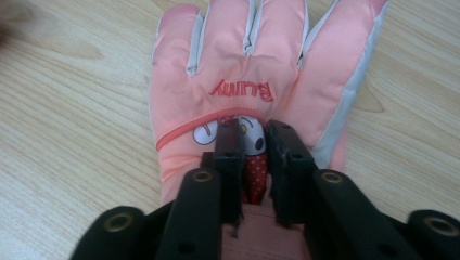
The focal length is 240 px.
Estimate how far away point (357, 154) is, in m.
0.135
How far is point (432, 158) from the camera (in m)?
0.139
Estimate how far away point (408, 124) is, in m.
0.145
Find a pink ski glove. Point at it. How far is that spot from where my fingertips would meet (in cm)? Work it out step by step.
Where the fingertips would meet: pixel (248, 147), depth ≈ 11.2 cm
Pink ski glove: pixel (243, 63), depth ≈ 10.2 cm
Forward = object depth - fingertip depth = 10.2 - 11.2 = -1.0 cm
Right of the fingertips ≈ -0.3 cm
Down from the fingertips ≈ -3.7 cm
Total distance = √(forward² + right² + down²) = √((-1.0)² + (-0.3)² + (-3.7)²) = 3.8 cm
